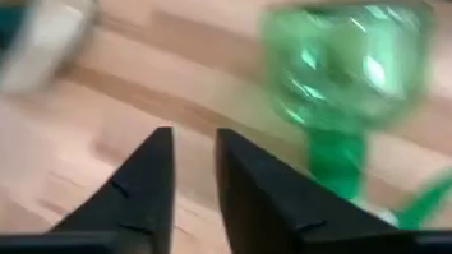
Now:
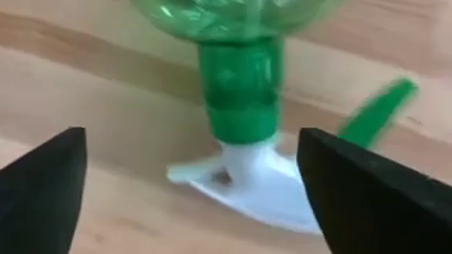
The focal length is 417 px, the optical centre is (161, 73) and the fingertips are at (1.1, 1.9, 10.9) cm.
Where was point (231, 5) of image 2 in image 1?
[335, 107]
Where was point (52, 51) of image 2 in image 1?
[191, 122]
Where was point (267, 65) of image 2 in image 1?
[356, 148]
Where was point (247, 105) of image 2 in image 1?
[339, 175]
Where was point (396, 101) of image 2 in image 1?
[450, 184]
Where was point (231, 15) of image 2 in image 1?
[334, 113]
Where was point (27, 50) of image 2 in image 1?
[173, 119]
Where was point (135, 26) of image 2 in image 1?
[254, 110]
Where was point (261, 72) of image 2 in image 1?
[351, 152]
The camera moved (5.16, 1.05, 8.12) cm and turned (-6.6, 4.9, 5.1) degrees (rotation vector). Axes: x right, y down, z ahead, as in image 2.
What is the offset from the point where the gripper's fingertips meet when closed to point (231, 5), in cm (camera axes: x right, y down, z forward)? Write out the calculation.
Match in image 1: (335, 107)
Lens distortion: small
Corrected for the turn = (335, 107) rotated by (6.6, -4.9, -5.1) degrees = (295, 45)
Parallax in x = 295 - 231 = 64 px
Pixels from centre = 295 - 161 = 134 px
Depth = (focal length × move right - pixels from centre × move ahead) / parallax = (417 × 5.16 - 134 × 8.12) / 64 = (2151.72 - 1088.08) / 64 = 1063.64 / 64 = 16.6 cm
Right of the camera = (x - centre x) × depth / focal length = (231 - 161) × 16.6 / 417 = 2.8 cm
Down from the camera = (y - centre y) × depth / focal length = (5 - 73) × 16.6 / 417 = -2.7 cm
Offset = (right, down, depth) - fingertips = (2.8, -2.7, 16.6) - (1.1, 1.9, 10.9) = (1.7, -4.6, 5.7) cm
Between the fingers? no
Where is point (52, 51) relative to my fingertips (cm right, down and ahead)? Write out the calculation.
Match in image 1: (191, 122)
Lens distortion: small
Corrected for the turn = (191, 122) rotated by (6.6, -4.9, -5.1) degrees = (157, 72)
Parallax in x = 157 - 52 = 105 px
Pixels from centre = 157 - 161 = -4 px
Depth = (focal length × move right - pixels from centre × move ahead) / parallax = (417 × 5.16 - (-4) × 8.12) / 105 = (2151.72 - (-32.48)) / 105 = 2184.2 / 105 = 20.8 cm
Right of the camera = (x - centre x) × depth / focal length = (52 - 161) × 20.8 / 417 = -5.4 cm
Down from the camera = (y - centre y) × depth / focal length = (51 - 73) × 20.8 / 417 = -1.1 cm
Offset = (right, down, depth) - fingertips = (-5.4, -1.1, 20.8) - (1.1, 1.9, 10.9) = (-6.5, -3.0, 9.9) cm
Between the fingers? no
